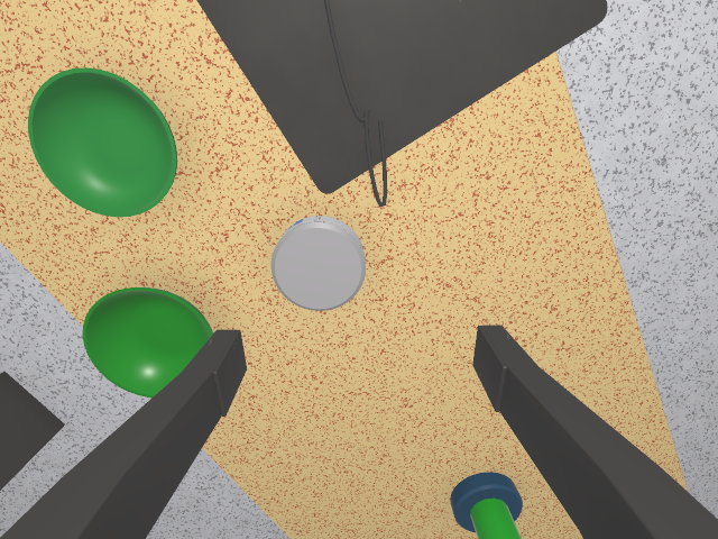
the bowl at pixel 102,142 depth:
29.4cm
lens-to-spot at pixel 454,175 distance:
31.8cm
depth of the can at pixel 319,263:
30.6cm
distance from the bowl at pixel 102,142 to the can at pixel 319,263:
20.9cm
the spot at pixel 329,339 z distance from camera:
37.4cm
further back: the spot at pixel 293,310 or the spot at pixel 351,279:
the spot at pixel 293,310
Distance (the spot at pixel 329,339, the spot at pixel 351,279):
9.4cm
